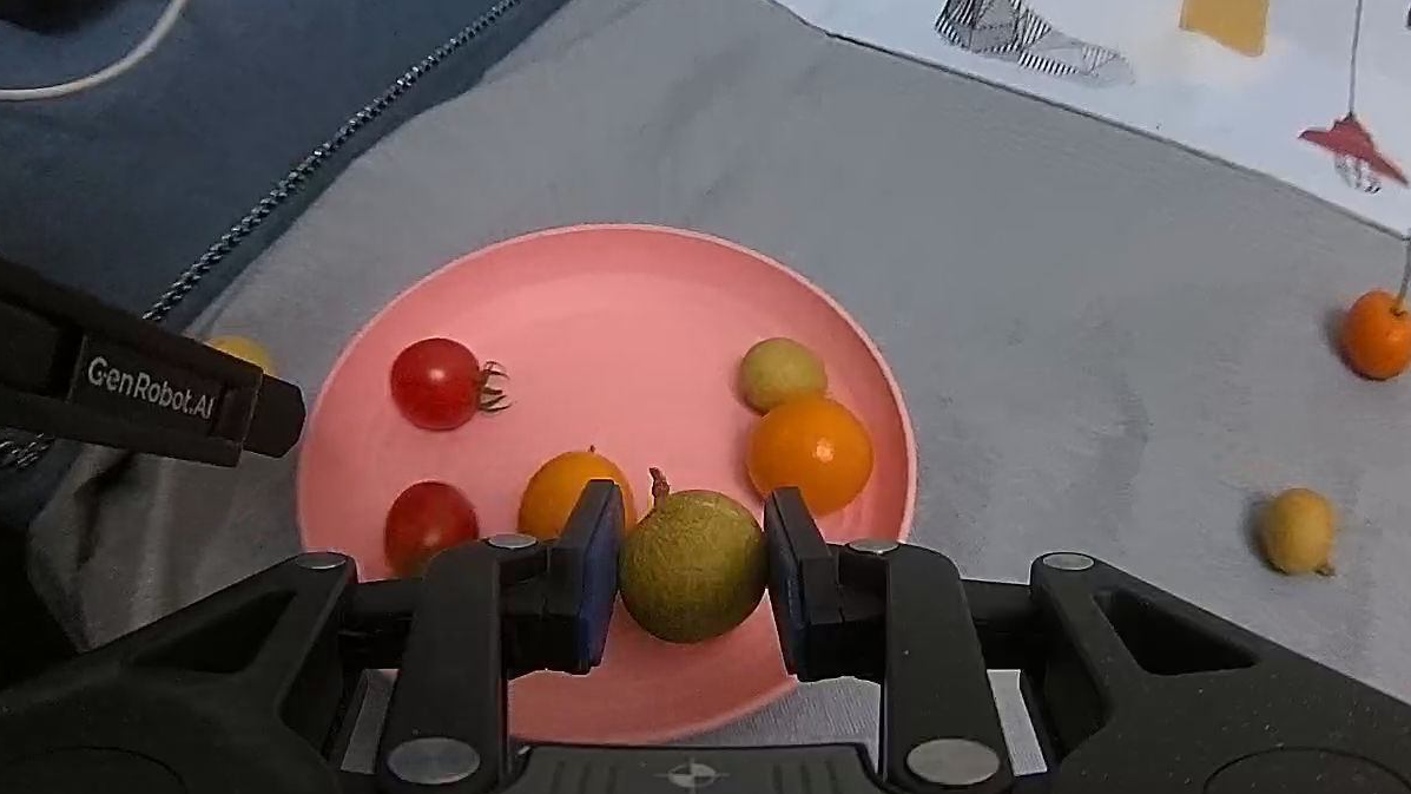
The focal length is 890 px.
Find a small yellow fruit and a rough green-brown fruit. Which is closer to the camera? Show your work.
Small yellow fruit: at (1297, 530), depth ≈ 24.8 cm
Rough green-brown fruit: at (693, 565), depth ≈ 12.2 cm
Compare the depths: 12.2 < 24.8
Answer: rough green-brown fruit
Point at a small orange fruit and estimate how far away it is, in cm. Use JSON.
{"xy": [1379, 338], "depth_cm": 29.9}
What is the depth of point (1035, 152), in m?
0.418
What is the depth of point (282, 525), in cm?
26.5
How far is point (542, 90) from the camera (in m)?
0.418
